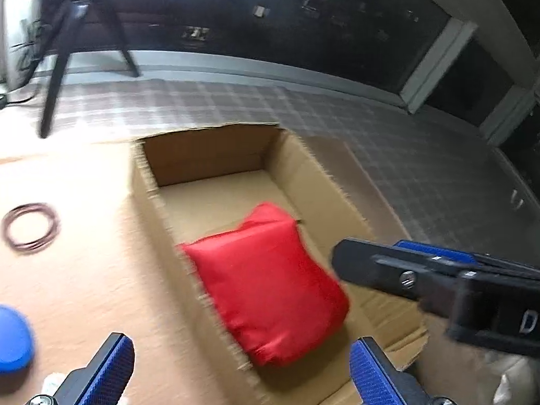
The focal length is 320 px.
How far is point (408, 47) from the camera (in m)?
0.594
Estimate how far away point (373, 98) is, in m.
0.677
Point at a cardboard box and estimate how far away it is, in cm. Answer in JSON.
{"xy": [198, 181], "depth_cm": 32.1}
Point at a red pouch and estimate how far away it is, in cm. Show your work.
Location: (279, 304)
Opposite edges: (230, 231), (312, 349)
Apparent span = sqrt((312 - 230)**2 + (349 - 231)**2) = 144 px
Physical span ~ 10.6 cm
Depth = focal length * physical span / apparent span = 320 * 10.6 / 144 = 23.6 cm
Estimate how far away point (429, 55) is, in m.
0.614
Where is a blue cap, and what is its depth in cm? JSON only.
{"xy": [1, 334], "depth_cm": 16.9}
